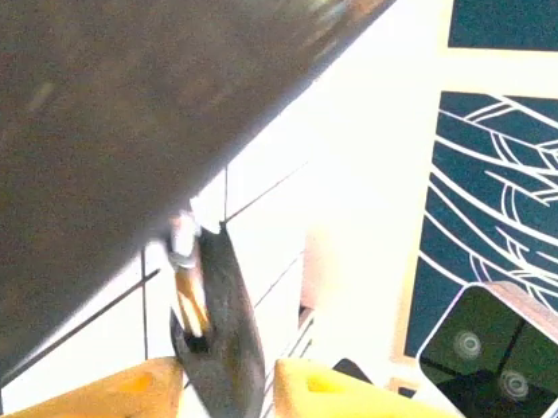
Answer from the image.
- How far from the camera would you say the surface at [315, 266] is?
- 25.3 in
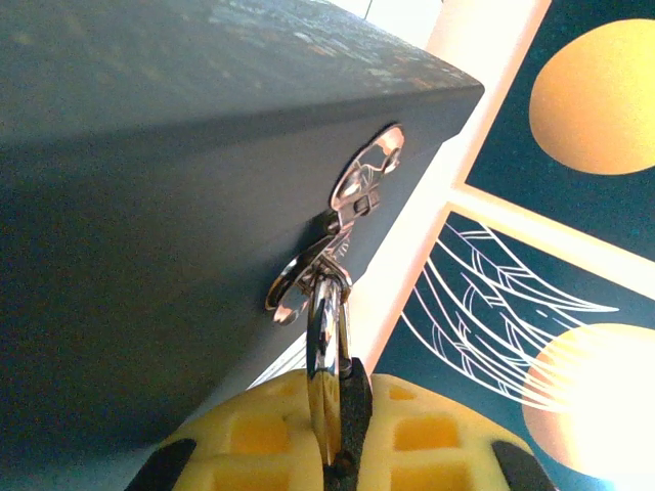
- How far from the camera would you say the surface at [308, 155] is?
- 2.4 in
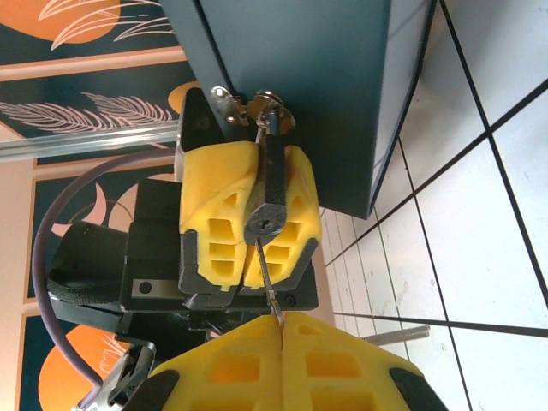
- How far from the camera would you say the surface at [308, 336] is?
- 3.0 in
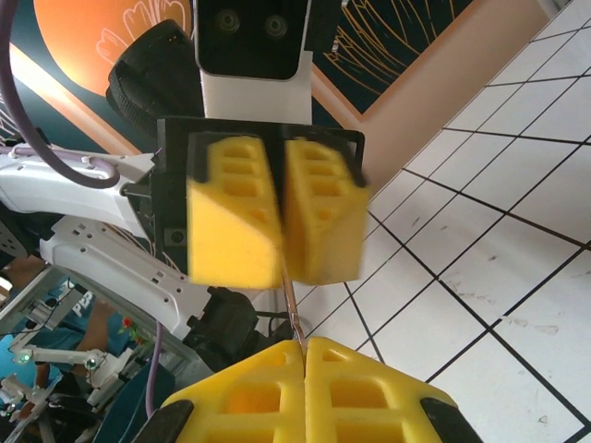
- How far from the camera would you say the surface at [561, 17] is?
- 23.4 in
